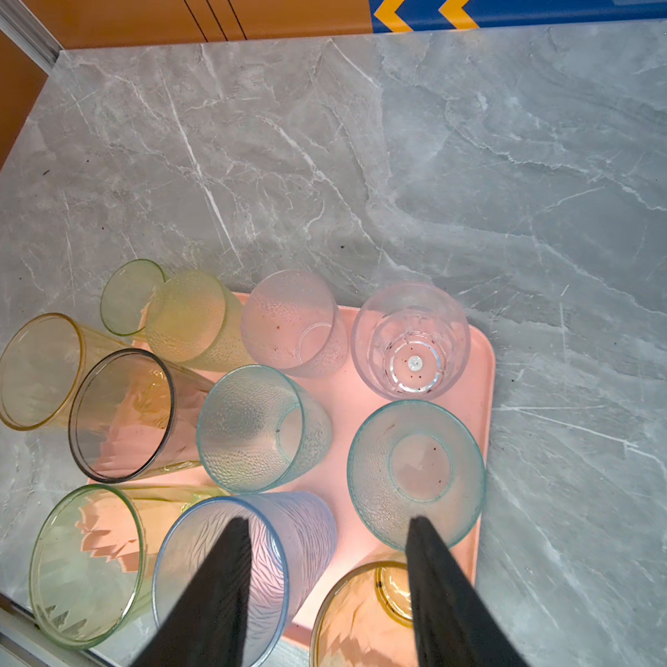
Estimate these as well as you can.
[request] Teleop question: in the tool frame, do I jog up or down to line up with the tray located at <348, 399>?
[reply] Down.
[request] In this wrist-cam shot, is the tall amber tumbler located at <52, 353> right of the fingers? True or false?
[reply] False.
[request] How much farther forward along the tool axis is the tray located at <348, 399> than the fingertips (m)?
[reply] 0.228 metres.
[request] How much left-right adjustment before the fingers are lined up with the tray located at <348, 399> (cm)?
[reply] Right 1.0 centimetres.
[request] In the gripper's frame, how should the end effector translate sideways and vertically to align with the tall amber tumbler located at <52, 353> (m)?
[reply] Left 0.222 metres and down 0.060 metres.
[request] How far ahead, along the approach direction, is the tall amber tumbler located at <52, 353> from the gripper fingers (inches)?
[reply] 7.4 inches.
